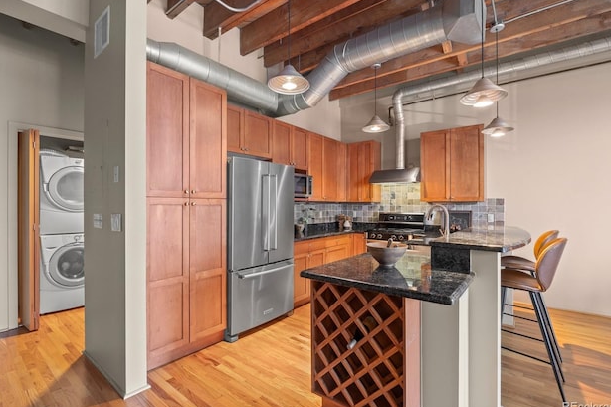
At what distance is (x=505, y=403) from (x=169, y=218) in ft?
8.99

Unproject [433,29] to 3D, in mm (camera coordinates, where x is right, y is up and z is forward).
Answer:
(1062, 1445, 2491)

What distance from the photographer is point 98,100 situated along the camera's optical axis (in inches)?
94.3

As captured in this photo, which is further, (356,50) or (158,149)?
(356,50)

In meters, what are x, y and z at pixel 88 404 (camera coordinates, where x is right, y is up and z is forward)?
(-1.41, -1.30, 1.97)

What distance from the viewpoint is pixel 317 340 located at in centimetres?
167

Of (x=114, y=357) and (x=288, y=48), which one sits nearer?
(x=114, y=357)

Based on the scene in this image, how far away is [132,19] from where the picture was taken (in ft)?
6.83

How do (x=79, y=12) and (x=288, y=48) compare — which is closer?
(x=79, y=12)

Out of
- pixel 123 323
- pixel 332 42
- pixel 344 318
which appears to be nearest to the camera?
pixel 344 318

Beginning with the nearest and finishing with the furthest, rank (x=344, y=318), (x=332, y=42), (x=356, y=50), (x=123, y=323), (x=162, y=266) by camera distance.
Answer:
1. (x=344, y=318)
2. (x=123, y=323)
3. (x=162, y=266)
4. (x=356, y=50)
5. (x=332, y=42)

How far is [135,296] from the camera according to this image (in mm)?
2093

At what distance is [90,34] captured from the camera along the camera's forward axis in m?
2.45

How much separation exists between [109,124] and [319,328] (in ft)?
6.74

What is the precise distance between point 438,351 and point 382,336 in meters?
0.29

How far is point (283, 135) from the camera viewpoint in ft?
13.2

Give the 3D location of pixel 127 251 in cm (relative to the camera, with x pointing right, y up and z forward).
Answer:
(-120, -32, 205)

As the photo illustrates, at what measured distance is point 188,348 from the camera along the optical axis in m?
2.62

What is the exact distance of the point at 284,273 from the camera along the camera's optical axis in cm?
339

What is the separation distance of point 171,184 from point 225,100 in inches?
40.1

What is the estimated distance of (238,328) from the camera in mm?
2899

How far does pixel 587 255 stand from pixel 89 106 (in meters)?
5.50

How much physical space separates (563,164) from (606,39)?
4.52ft
